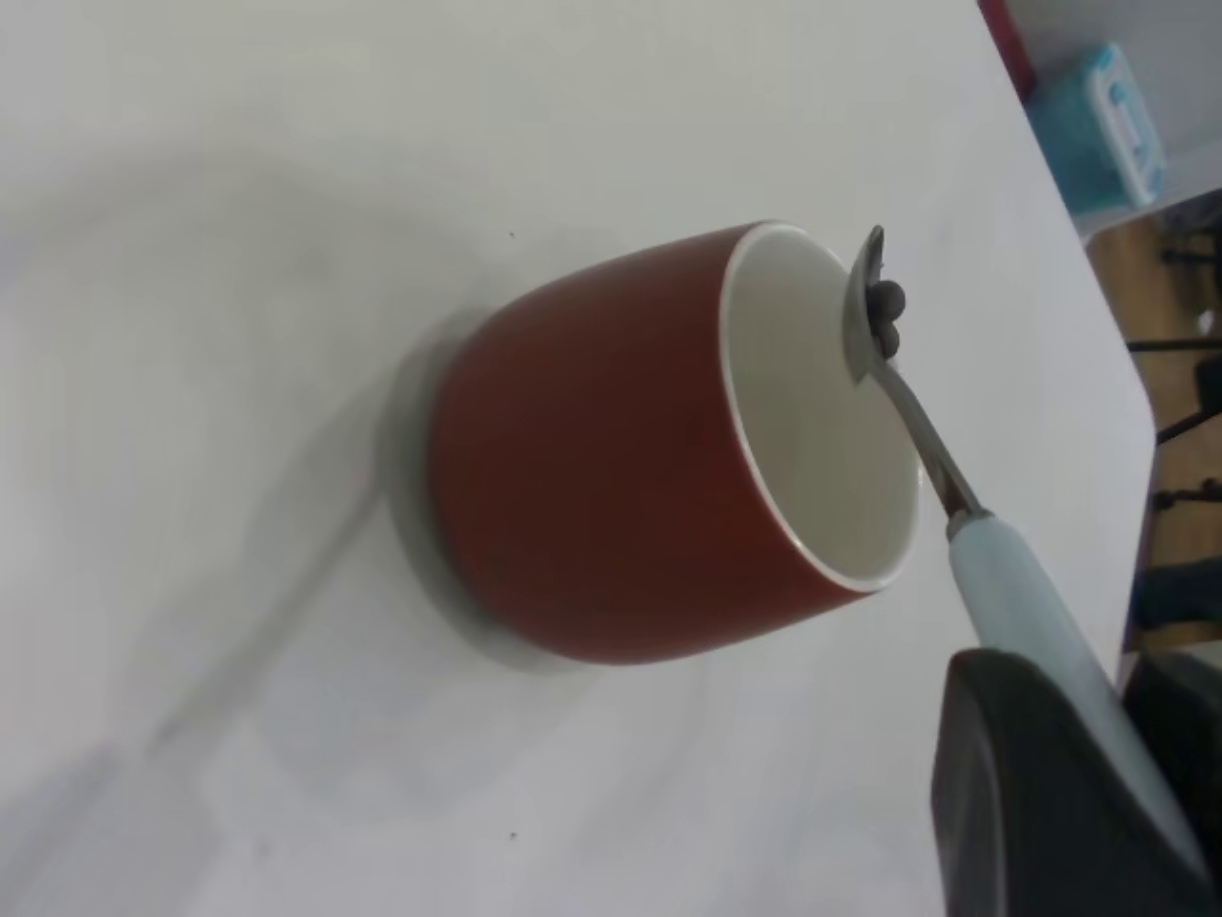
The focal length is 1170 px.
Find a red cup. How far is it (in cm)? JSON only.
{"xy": [669, 476], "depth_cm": 22.0}
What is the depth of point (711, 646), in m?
0.26
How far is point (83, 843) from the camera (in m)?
0.20
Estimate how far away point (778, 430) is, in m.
0.28
